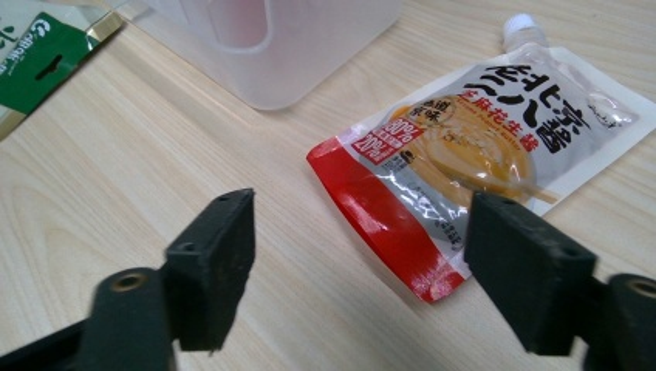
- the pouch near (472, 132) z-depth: 0.159 m.
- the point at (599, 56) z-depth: 0.202 m.
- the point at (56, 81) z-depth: 0.230 m.
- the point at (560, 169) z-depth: 0.156 m.
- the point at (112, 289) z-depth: 0.060 m.
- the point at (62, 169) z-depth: 0.194 m.
